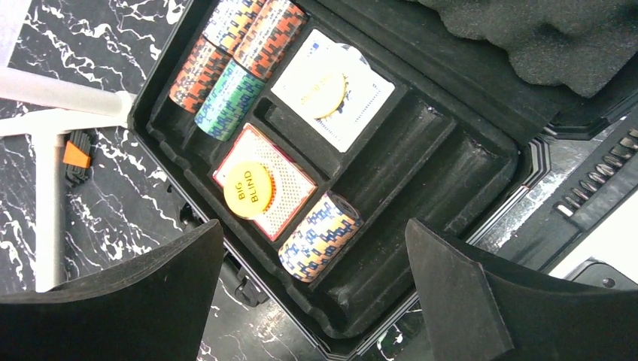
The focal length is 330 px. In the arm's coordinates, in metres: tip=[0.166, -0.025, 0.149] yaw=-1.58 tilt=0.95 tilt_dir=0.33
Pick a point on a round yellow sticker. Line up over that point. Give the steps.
Round yellow sticker: at (249, 187)
Where the gripper would land: (378, 208)
Gap right in the picture ≈ -0.109 m
Gap up in the picture ≈ 0.017 m
Picture right, in the arm's axes = (cos(yaw), sin(yaw)) = (cos(-1.58), sin(-1.58)) = (-0.009, -1.000)
Picture up, in the arm's axes = (-sin(yaw), cos(yaw)) = (1.000, -0.009)
Move = gap right × picture right + gap up × picture up = -0.109 × (-0.009, -1.000) + 0.017 × (1.000, -0.009) = (0.018, 0.109) m
New position = tip + move = (0.166, -0.025) + (0.018, 0.109) = (0.184, 0.084) m
Distance to move = √(0.018² + 0.109²) = 0.110 m
Lined up to begin with (within 0.02 m)? 0.110 ≥ 0.02, so no
